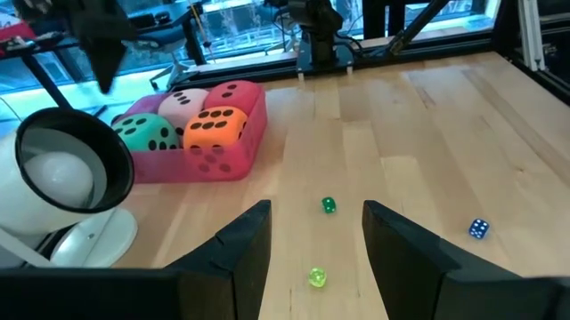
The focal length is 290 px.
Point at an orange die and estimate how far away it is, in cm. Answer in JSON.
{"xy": [215, 127], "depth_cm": 40.2}
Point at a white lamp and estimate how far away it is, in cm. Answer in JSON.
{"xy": [66, 161], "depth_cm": 28.2}
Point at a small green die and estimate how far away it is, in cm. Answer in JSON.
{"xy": [329, 205], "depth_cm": 35.3}
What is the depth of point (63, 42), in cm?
220.5
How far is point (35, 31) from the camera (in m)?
2.241
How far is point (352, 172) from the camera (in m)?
0.404
